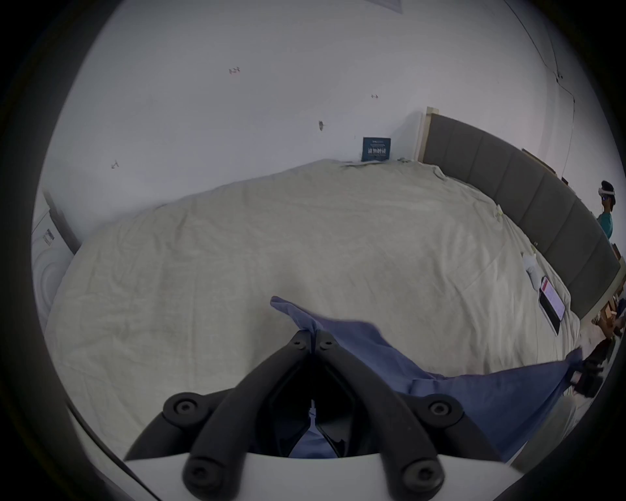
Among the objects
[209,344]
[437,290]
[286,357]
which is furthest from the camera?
[437,290]

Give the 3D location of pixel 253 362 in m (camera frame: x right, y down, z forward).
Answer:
(-0.089, 0.165, 0.235)

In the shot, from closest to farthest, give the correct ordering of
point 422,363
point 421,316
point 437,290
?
1. point 422,363
2. point 421,316
3. point 437,290

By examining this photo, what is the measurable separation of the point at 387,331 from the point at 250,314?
22.9 cm

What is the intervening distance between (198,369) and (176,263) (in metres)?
0.268

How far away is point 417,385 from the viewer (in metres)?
0.187

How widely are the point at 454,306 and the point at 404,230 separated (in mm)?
225

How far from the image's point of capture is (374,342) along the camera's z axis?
245 millimetres

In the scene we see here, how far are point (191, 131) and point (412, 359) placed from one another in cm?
96.3

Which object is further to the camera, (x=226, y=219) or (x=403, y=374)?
(x=226, y=219)

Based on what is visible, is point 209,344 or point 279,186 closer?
point 209,344

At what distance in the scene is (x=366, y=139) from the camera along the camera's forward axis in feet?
2.623

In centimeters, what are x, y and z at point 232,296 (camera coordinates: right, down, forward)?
(-14.9, 8.3, 31.5)

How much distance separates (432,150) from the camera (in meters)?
0.751

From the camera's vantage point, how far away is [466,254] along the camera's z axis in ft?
1.204

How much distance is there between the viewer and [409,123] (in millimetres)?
782

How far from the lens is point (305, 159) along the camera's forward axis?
0.792 meters

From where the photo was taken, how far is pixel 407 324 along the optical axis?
0.272 metres

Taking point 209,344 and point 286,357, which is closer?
point 286,357

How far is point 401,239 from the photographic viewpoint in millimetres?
410

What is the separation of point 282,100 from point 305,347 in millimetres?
830

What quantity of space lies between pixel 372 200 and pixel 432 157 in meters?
0.608

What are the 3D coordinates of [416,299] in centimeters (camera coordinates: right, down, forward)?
(19.0, 9.0, 30.2)
